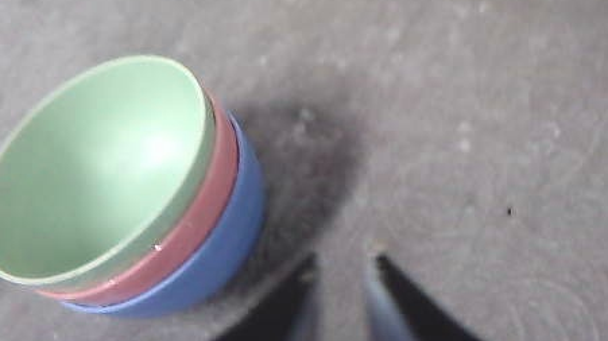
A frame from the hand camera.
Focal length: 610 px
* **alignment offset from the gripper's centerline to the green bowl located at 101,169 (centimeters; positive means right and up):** [-16, -9]
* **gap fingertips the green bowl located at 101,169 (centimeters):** 32
